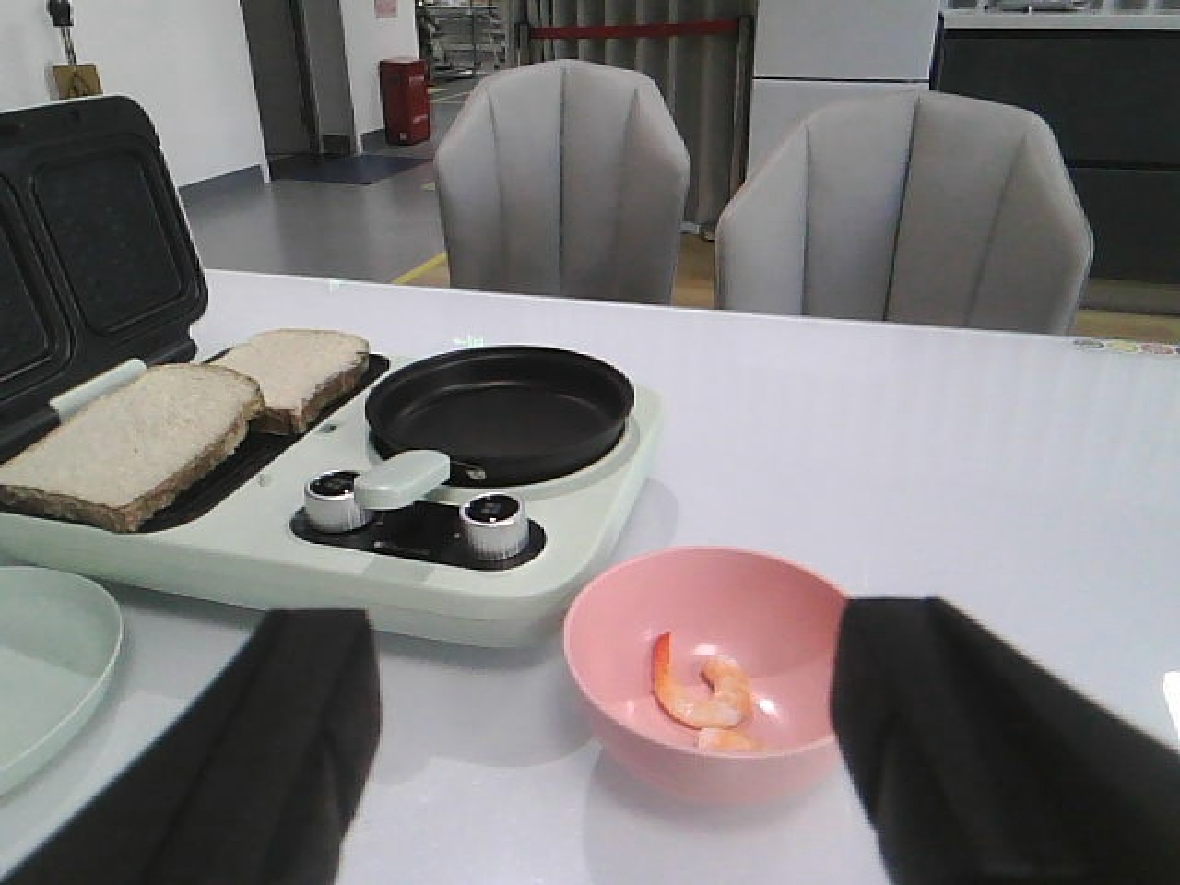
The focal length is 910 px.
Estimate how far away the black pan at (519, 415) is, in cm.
54.7
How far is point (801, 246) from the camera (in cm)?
131.7
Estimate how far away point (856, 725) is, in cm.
9.6
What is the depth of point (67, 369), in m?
0.580
